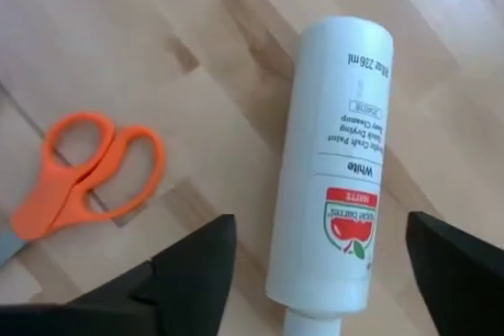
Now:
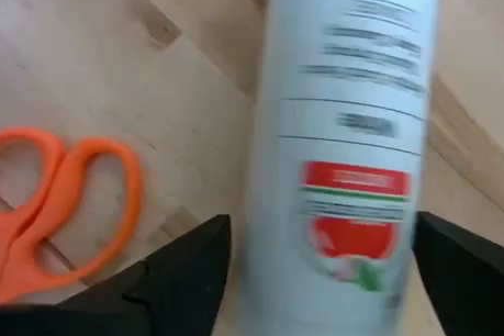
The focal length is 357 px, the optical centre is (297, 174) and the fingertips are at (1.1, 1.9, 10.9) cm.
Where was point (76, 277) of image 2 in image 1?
[108, 216]
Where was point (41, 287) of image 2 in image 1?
[85, 220]
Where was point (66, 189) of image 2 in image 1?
[112, 158]
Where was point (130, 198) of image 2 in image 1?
[156, 170]
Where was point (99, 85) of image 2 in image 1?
[142, 92]
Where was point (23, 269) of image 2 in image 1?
[76, 207]
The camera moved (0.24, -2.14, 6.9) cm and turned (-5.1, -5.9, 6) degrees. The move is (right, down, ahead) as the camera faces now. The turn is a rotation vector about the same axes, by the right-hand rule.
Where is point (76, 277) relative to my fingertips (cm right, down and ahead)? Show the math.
In image 1: (108, 216)
Lens distortion: small
Without the rotation = (108, 216) rotated by (5.1, 5.9, -6) degrees = (158, 199)
Disparity in x = 158 - 76 = 82 px
Pixels from centre = 158 - 297 = -139 px
Depth = (focal length * move right - pixels from centre * move ahead) / disparity = (357 * 0.24 - (-139) * 6.9) / 82 = (85.68 - (-959.1)) / 82 = 1044.78 / 82 = 12.7 cm
Right of the camera = (x - centre x) * depth / focal length = (76 - 297) * 12.7 / 357 = -7.9 cm
Down from the camera = (y - centre y) * depth / focal length = (277 - 174) * 12.7 / 357 = 3.7 cm
From the fingertips = (right, down, depth) - fingertips = (-7.9, 3.7, 12.7) - (1.1, 1.9, 10.9) = (-9.0, 1.8, 1.8) cm
If I closed now, would that point be between the fingertips? no
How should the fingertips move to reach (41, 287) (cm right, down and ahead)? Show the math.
In image 1: (85, 220)
Lens distortion: small
Without the rotation = (85, 220) rotated by (5.1, 5.9, -6) degrees = (138, 205)
Disparity in x = 138 - 41 = 97 px
Pixels from centre = 138 - 297 = -159 px
Depth = (focal length * move right - pixels from centre * move ahead) / disparity = (357 * 0.24 - (-159) * 6.9) / 97 = (85.68 - (-1097.1)) / 97 = 1182.78 / 97 = 12.2 cm
Right of the camera: about -8.9 cm
Down from the camera: about 3.9 cm
From the fingertips = (right, down, depth) - fingertips = (-8.9, 3.9, 12.2) - (1.1, 1.9, 10.9) = (-10.0, 2.0, 1.3) cm
If I closed now, would that point be between the fingertips? no
